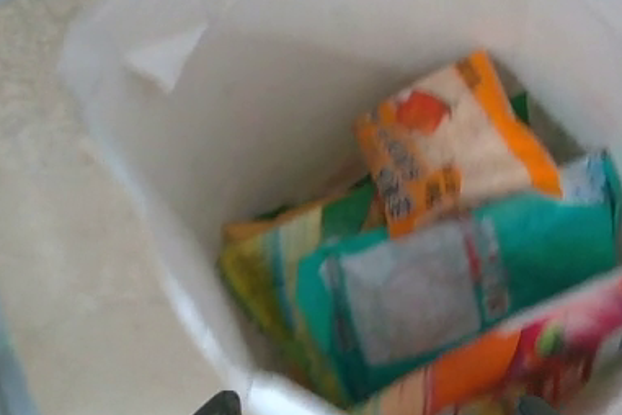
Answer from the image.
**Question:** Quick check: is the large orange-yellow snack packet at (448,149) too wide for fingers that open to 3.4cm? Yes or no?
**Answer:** Yes.

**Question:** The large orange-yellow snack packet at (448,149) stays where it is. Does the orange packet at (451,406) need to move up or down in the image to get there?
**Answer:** Up.

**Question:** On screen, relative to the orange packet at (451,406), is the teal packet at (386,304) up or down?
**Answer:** Up.

